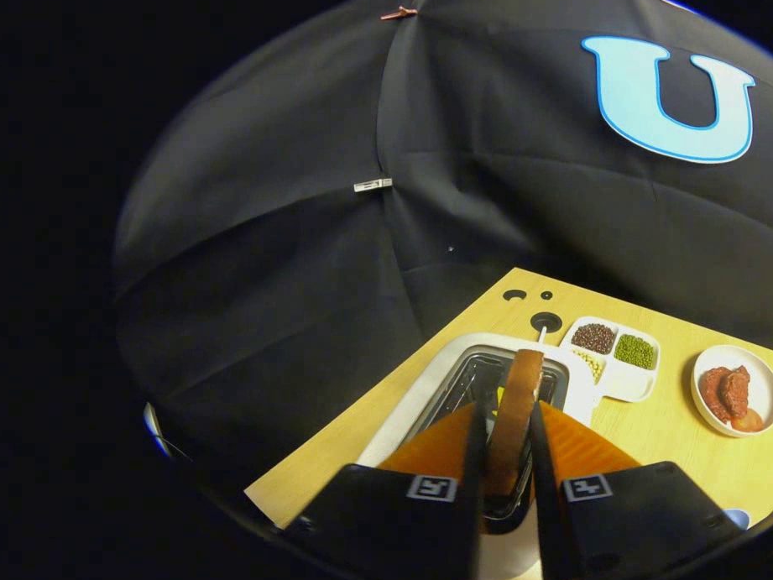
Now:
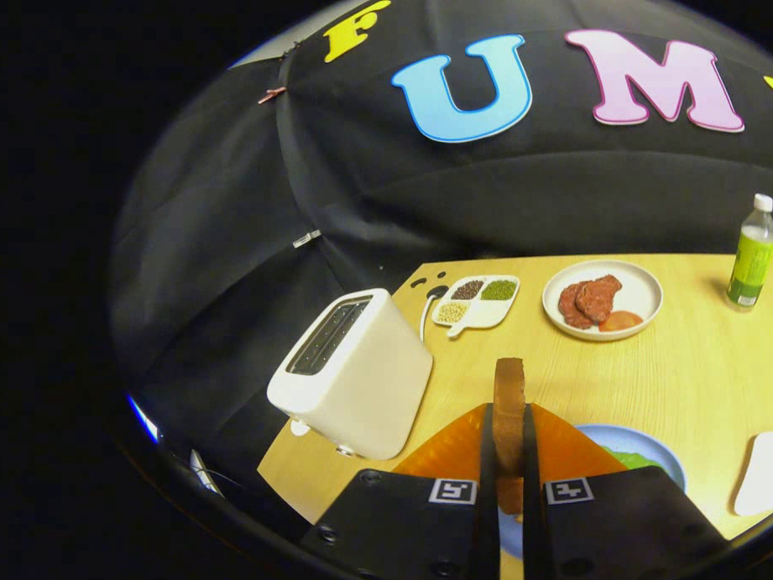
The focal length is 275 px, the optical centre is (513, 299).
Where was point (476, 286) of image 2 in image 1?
[605, 335]
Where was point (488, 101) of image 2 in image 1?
[702, 123]
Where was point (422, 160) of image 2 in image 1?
[582, 147]
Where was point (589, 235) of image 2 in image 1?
[721, 306]
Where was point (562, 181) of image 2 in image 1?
[731, 243]
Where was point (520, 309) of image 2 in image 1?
[662, 384]
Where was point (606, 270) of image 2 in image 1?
[741, 360]
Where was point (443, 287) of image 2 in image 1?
[553, 316]
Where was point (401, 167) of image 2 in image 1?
[549, 144]
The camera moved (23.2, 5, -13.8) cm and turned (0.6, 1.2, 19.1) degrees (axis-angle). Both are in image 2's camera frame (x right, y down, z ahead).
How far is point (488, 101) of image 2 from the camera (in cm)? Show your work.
Same point in image 1: (702, 123)
Lens distortion: too large to triangulate
Depth ~ 43.0 cm
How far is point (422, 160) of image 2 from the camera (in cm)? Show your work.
Same point in image 1: (582, 147)
Lens distortion: too large to triangulate
Depth ~ 56.2 cm
